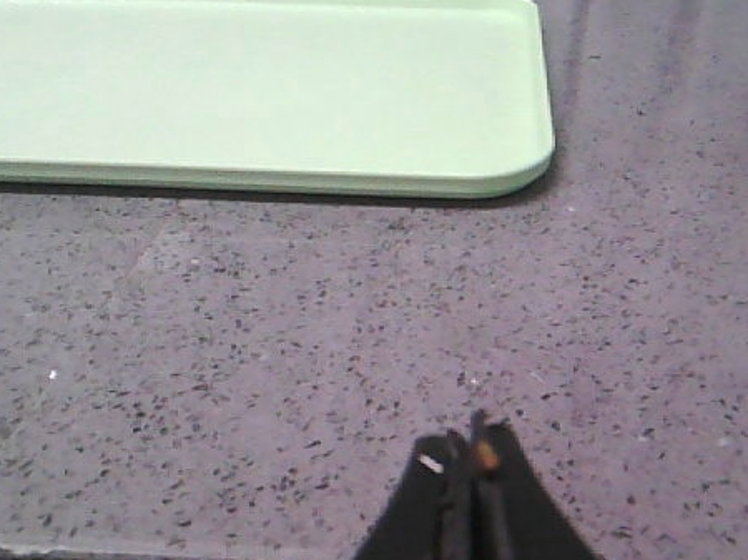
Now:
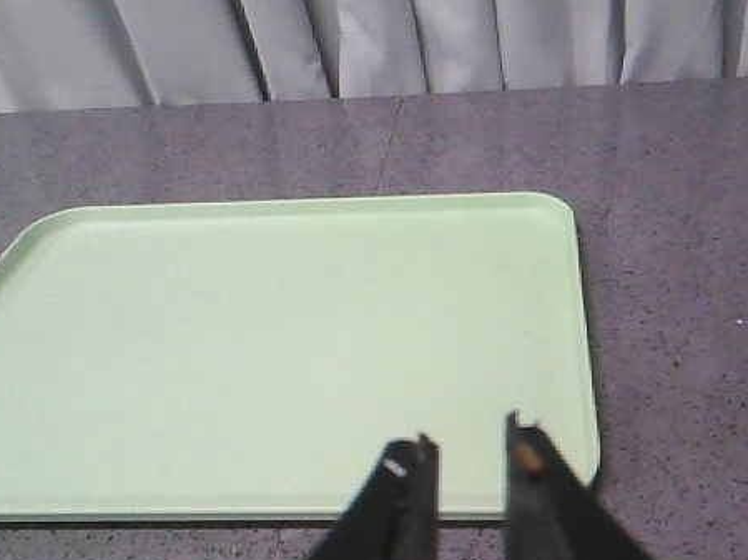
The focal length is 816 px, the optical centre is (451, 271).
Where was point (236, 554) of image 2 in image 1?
[125, 214]
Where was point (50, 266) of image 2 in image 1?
out of view
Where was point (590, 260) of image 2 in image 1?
[554, 48]
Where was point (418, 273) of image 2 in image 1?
[365, 43]
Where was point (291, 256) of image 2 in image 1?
[227, 22]
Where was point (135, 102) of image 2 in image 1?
out of view
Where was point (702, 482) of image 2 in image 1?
[666, 187]
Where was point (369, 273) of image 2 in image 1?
[312, 39]
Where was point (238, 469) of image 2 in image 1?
[138, 154]
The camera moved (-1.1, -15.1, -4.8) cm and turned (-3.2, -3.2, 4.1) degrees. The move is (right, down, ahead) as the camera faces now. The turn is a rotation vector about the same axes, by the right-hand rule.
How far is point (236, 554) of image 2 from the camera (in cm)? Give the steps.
Same point in image 1: (125, 214)
Lens distortion: small
With the camera's turn undone = (125, 214) rotated by (3.2, 3.2, -4.1) degrees = (171, 191)
Parallax in y = 191 - 554 = -363 px
Pixels from centre = 191 - 271 = -80 px
Depth = (focal length · move down - pixels from centre · move ahead) / parallax = (816 · (-15.1) - (-80) · (-4.8)) / (-363) = (-12321.6 - 384) / (-363) = -12705.6 / (-363) = 35.0 cm
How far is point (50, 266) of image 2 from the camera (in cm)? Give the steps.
Same point in image 1: out of view, so can't triangulate
Estimated depth ≈ 53.9 cm
